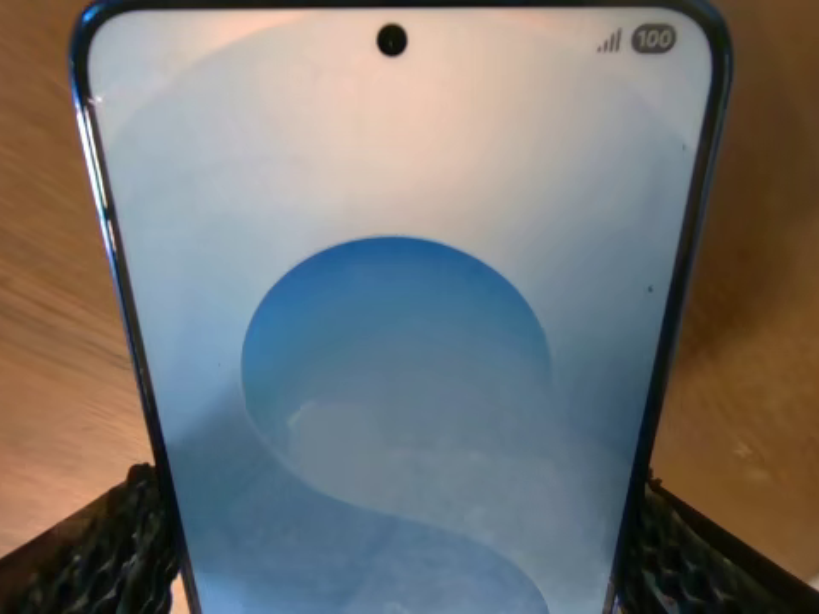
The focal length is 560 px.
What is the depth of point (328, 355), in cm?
7.8
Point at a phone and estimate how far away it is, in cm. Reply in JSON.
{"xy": [400, 179], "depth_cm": 6.8}
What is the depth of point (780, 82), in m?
0.212
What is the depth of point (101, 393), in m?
0.223
